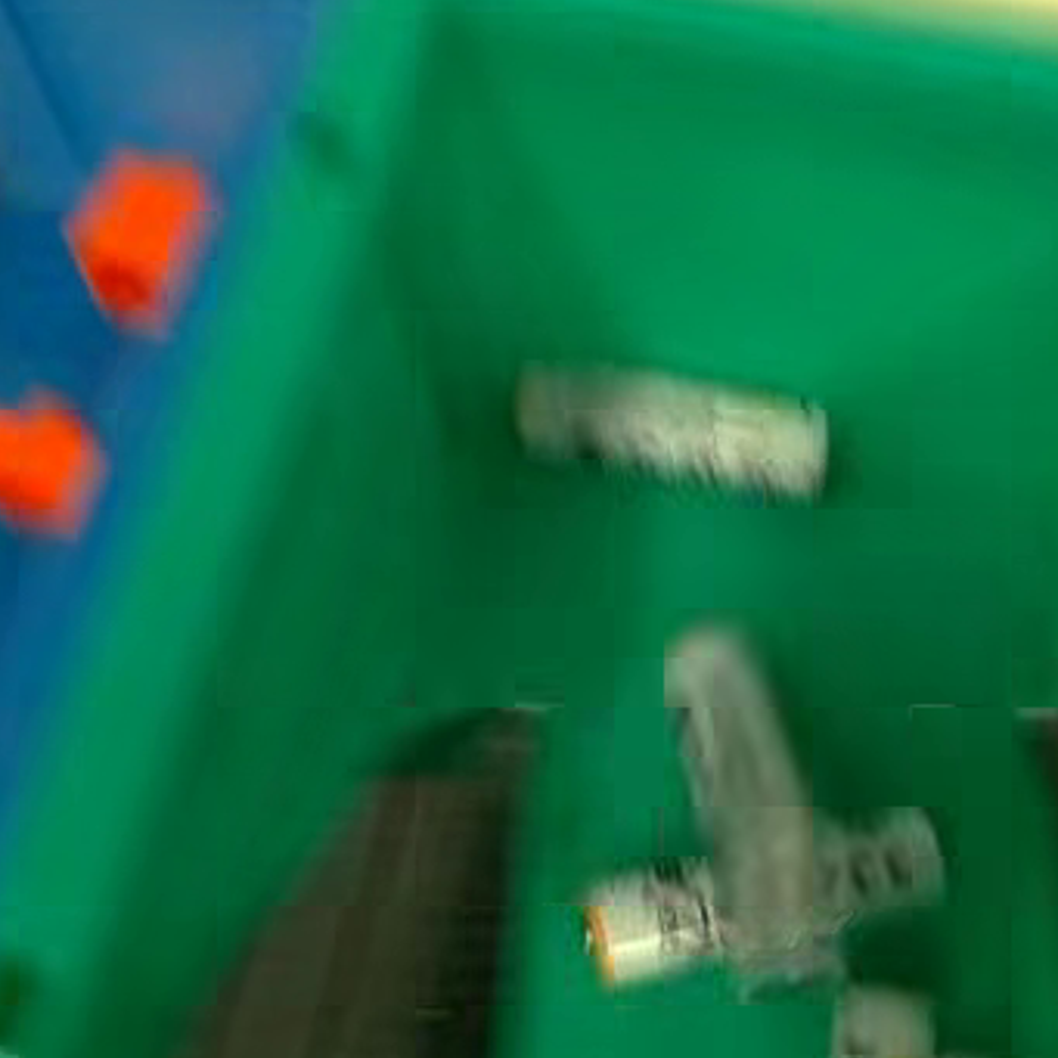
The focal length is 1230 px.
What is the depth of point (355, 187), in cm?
13.9
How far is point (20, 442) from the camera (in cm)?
20.1
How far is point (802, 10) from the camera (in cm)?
14.7
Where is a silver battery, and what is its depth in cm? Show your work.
Pixel: (671, 426)
Edges: (519, 400), (828, 456)
Size in pixels = sqrt((828 - 519)**2 + (456 - 400)**2) = 314 px
Physical size ~ 5.3 cm
Distance from the camera = focal length * physical size / size in pixels = 1230 * 5.3 / 314 = 20.8 cm
